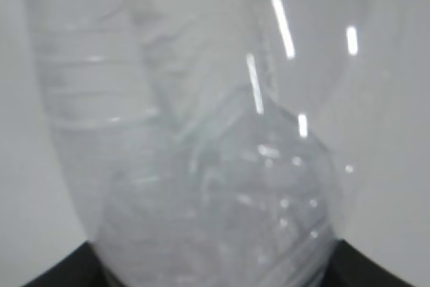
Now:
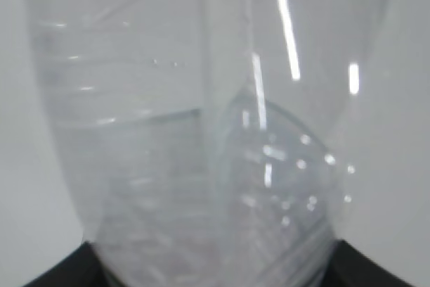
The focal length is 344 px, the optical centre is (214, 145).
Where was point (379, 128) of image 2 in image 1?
out of view
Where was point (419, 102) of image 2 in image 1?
out of view
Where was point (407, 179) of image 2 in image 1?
out of view
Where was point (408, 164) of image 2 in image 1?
out of view
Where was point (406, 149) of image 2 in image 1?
out of view
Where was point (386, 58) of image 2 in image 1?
out of view
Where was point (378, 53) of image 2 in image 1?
out of view
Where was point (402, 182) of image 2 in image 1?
out of view
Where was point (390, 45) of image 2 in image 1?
out of view
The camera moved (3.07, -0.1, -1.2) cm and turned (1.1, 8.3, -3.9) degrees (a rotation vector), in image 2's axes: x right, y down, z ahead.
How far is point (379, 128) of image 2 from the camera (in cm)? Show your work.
Match in image 1: out of view, so can't triangulate
Estimated depth ≈ 31.4 cm
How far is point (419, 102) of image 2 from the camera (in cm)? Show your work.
Match in image 1: out of view, so can't triangulate
Estimated depth ≈ 30.6 cm
